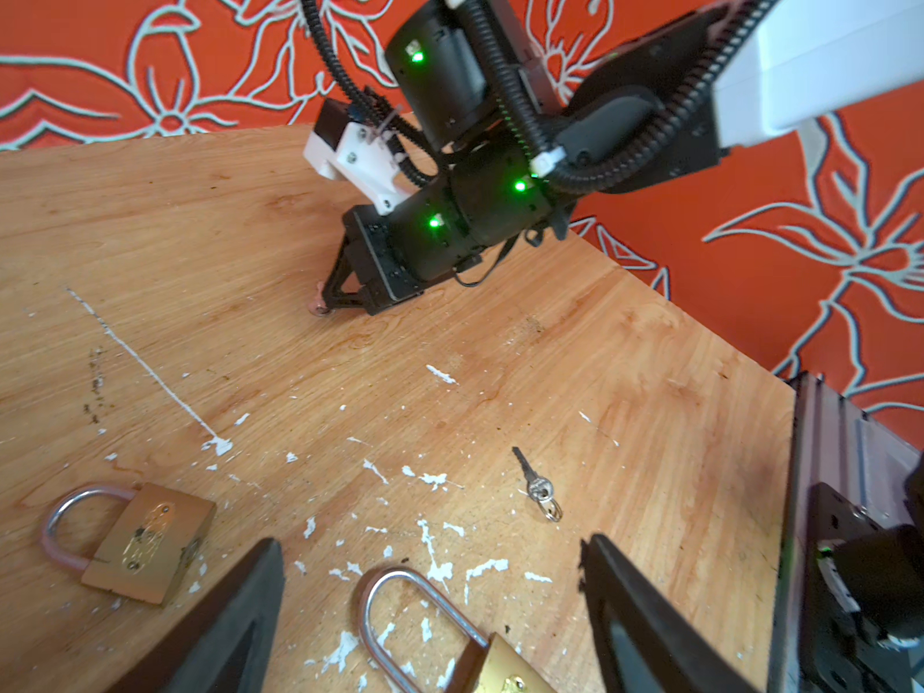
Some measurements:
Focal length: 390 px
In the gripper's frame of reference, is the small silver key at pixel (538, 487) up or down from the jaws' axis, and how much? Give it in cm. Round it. Down 15 cm.
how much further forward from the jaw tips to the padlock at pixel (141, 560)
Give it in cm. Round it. Approximately 7 cm.
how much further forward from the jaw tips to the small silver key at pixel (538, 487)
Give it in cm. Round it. Approximately 16 cm.
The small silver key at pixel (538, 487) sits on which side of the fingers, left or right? Right.
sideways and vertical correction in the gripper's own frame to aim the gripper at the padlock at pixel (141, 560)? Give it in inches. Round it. Left 6 in, down 4 in.
